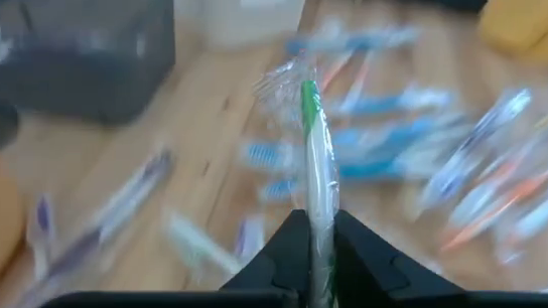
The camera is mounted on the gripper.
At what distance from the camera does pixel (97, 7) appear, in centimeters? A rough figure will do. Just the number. 34
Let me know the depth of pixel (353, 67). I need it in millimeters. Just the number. 367
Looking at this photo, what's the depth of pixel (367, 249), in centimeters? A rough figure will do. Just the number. 7
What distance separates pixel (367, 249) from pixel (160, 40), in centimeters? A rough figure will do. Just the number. 28
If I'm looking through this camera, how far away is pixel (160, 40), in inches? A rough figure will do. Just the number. 12
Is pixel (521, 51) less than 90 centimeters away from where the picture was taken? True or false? true
